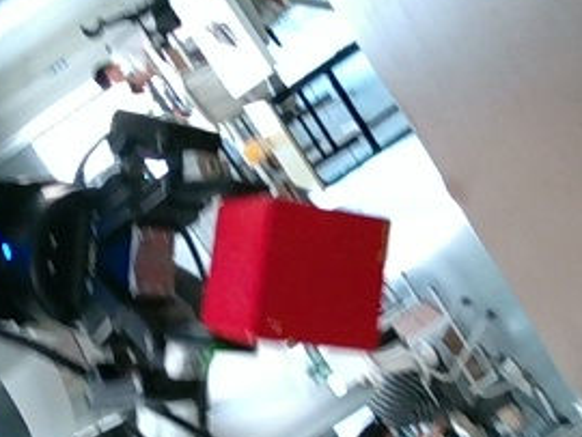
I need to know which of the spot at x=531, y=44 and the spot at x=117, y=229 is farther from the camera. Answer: the spot at x=531, y=44
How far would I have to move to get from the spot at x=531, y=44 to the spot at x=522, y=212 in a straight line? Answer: approx. 34.7 cm
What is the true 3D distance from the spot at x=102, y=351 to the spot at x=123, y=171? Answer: approx. 8.8 cm
